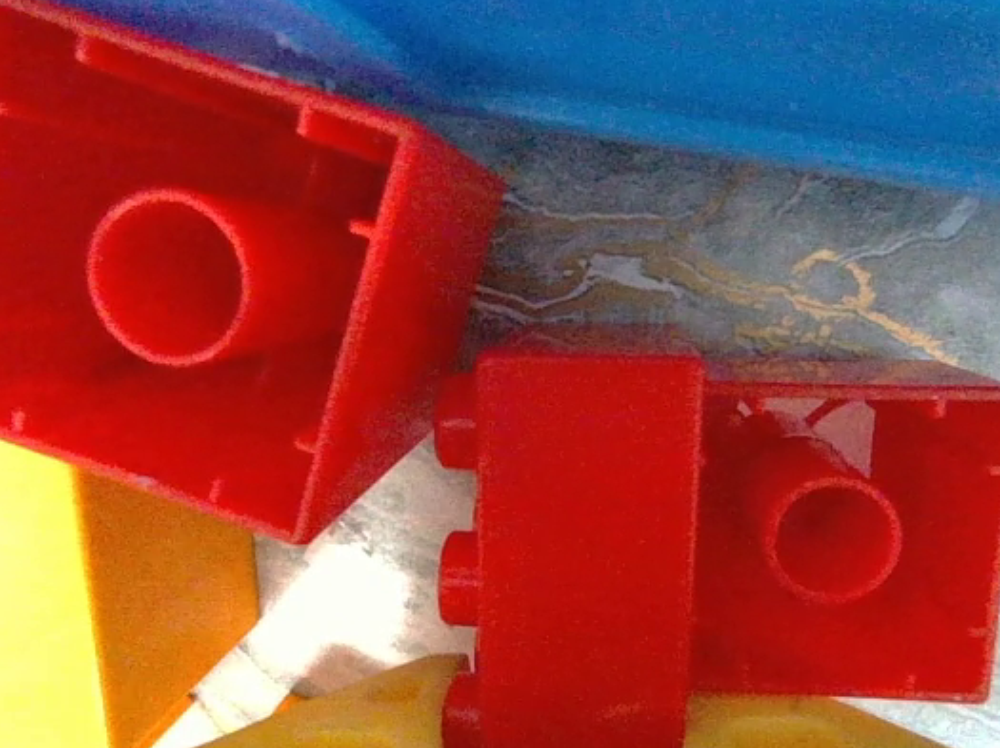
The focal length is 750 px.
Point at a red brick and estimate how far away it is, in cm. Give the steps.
Location: (578, 579)
Opposite edges: (476, 605), (690, 616)
Span in the image = √((690 - 476)² + (616 - 605)²) = 214 px
Real span ≈ 1.8 cm
Depth = focal length × real span / span in the image = 750 × 1.8 / 214 = 6.3 cm
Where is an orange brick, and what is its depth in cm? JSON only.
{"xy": [73, 617], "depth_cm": 7.1}
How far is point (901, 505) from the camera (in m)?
0.08
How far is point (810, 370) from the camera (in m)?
0.07
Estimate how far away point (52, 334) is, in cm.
6.1
